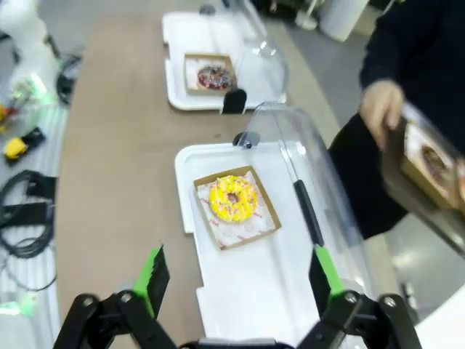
Any idea how wide the yellow donut at pixel [233, 195] is in meters?
0.09 m.
how far apart the brown card box at pixel [240, 171] and the yellow donut at pixel [233, 195]
Give it in meters.
0.06 m.
